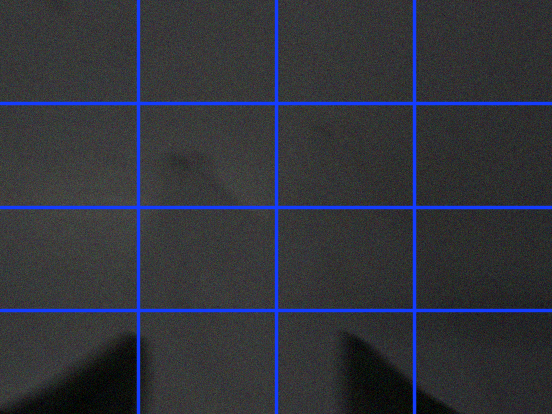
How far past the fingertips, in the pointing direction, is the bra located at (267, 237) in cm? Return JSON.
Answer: {"value_cm": 7.2}
